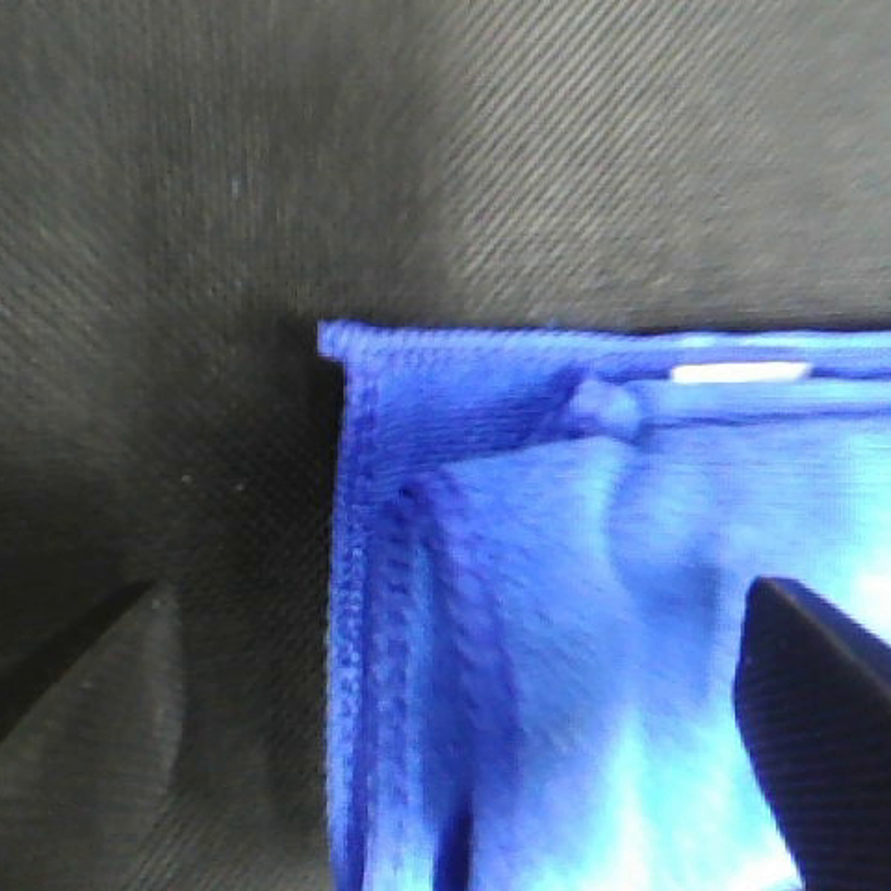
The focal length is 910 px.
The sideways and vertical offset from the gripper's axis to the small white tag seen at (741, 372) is 5 centimeters to the right and 2 centimeters up.
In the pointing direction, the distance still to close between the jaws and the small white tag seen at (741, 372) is 4 centimeters.
